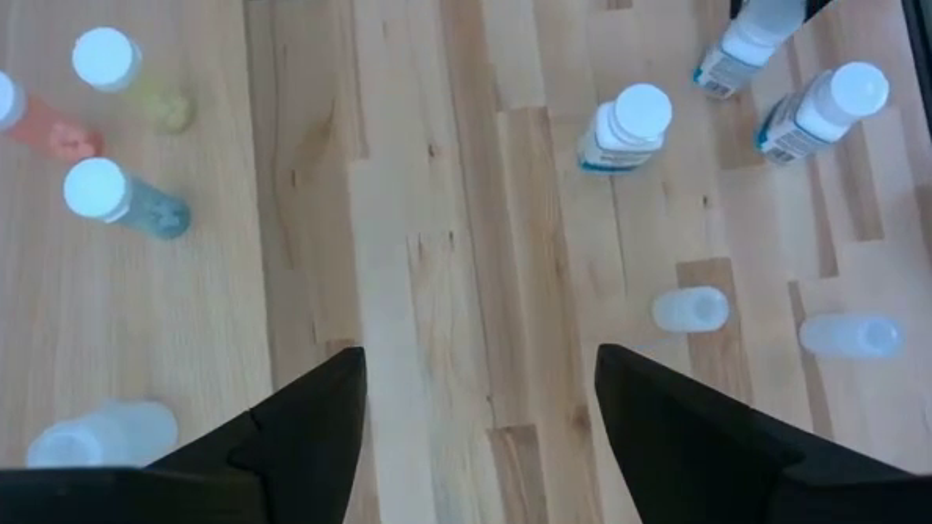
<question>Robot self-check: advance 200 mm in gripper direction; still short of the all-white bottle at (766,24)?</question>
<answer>yes</answer>
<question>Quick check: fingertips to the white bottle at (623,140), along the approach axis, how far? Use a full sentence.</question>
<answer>The along-axis distance from the fingertips to the white bottle at (623,140) works out to 275 mm.</answer>
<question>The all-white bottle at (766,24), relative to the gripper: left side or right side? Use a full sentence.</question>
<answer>Relative to the gripper, the all-white bottle at (766,24) is on the right.</answer>
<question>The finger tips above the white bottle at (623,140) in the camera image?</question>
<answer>No.</answer>
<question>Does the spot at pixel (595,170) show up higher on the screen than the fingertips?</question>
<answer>Yes.</answer>
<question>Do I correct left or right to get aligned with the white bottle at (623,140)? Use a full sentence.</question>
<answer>Relative to my fingers, the white bottle at (623,140) is on my right.</answer>
